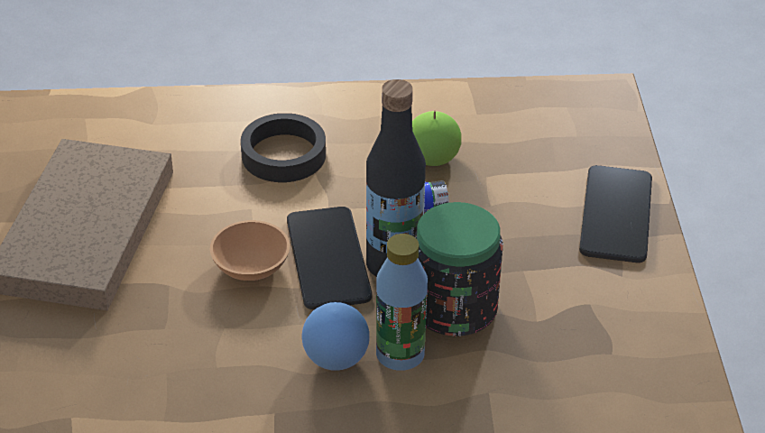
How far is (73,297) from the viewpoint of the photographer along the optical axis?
5.066 feet

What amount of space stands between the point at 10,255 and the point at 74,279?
0.262 feet

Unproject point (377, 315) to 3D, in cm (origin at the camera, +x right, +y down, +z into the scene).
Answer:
(-0.5, 9.6, 146.2)

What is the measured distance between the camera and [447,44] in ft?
10.223

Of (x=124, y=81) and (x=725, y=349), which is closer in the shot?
(x=725, y=349)

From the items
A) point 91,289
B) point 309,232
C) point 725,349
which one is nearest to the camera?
point 91,289

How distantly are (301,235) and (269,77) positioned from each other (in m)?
1.441

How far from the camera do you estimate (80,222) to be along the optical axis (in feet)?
5.269

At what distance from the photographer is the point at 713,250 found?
8.708 ft

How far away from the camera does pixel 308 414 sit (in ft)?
4.745

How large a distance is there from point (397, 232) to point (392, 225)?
11 millimetres

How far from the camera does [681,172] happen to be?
281.3cm

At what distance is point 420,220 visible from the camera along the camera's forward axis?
1488mm

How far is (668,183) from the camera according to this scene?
9.151ft

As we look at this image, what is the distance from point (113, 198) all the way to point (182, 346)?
21.6cm

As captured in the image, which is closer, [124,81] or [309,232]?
[309,232]

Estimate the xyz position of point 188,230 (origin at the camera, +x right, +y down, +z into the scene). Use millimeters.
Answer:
(-212, 15, 1642)
